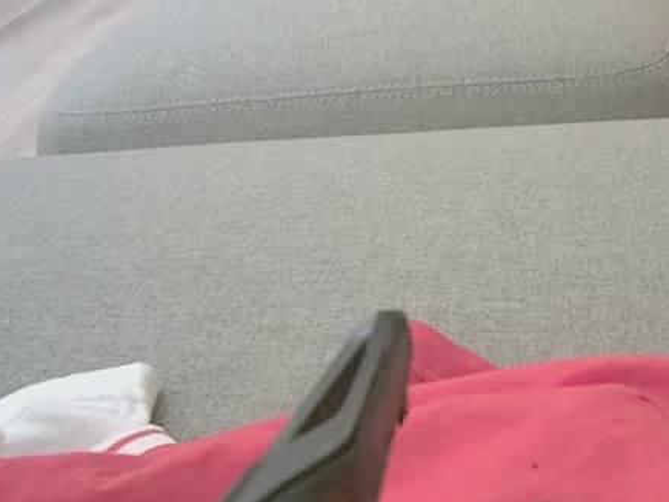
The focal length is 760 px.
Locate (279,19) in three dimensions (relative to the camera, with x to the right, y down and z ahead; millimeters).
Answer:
(-43, -193, 673)

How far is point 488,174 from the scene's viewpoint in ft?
1.187

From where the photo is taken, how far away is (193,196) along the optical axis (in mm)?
412

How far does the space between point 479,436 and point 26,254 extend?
28.2 centimetres

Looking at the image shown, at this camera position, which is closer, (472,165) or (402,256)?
(402,256)

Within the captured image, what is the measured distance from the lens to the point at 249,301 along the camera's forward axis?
0.314 metres

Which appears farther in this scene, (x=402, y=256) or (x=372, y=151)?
(x=372, y=151)

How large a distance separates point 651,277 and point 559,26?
14.22 inches

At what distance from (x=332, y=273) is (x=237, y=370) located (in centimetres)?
5.7

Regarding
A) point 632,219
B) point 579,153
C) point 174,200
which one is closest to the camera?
point 632,219

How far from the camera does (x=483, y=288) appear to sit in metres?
0.284

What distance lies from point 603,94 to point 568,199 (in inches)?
9.75

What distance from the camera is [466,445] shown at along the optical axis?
16.9 cm

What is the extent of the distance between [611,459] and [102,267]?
26.8cm

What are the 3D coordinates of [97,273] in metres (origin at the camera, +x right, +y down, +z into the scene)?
(-0.097, 0.010, 0.362)

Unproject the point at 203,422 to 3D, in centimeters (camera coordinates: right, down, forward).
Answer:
(-4.1, 5.6, 26.6)

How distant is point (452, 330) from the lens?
0.269m

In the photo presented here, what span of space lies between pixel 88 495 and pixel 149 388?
8.2cm

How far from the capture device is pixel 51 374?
309 mm

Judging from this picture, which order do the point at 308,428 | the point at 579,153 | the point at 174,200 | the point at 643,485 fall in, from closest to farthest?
the point at 308,428 → the point at 643,485 → the point at 579,153 → the point at 174,200

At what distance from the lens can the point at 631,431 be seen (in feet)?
0.512

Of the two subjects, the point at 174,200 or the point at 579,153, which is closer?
the point at 579,153

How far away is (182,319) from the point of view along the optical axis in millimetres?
317
